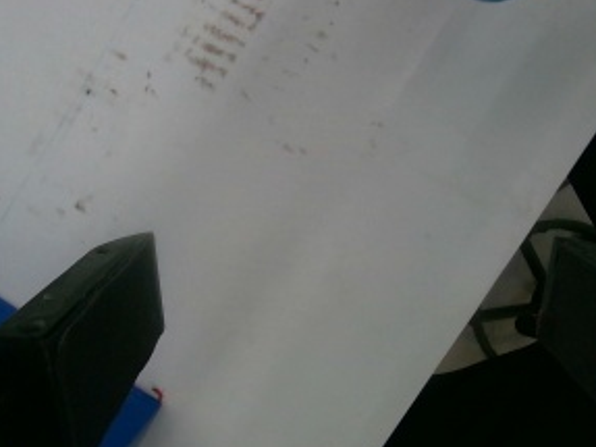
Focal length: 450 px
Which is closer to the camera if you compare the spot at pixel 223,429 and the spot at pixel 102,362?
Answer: The spot at pixel 102,362.
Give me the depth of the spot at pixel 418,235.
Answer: 29.7 centimeters.
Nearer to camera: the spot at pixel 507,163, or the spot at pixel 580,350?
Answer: The spot at pixel 580,350.
